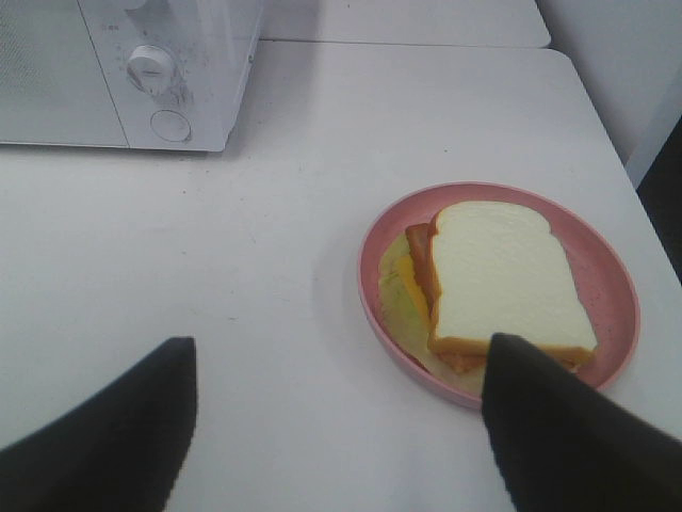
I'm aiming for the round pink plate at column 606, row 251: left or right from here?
Pretty sure it's right.
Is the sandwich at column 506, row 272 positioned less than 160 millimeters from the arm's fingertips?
No.
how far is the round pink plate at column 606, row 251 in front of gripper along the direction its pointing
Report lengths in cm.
Estimated 28.5 centimeters.
